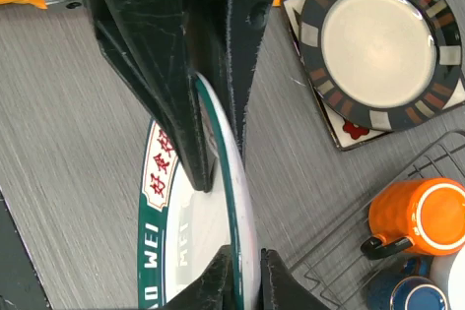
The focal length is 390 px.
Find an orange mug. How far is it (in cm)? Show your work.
Position in the image: (420, 217)
Edge pixels: (415, 180), (419, 253)
Apparent span = sqrt((419 - 415)**2 + (253 - 180)**2) = 73 px
Actual span ~ 7.7 cm
Depth = focal length * actual span / apparent span = 390 * 7.7 / 73 = 41.1 cm
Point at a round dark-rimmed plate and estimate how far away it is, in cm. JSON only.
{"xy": [380, 41], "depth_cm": 49.4}
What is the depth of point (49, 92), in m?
0.44
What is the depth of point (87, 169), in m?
0.44
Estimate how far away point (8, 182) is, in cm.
42.4
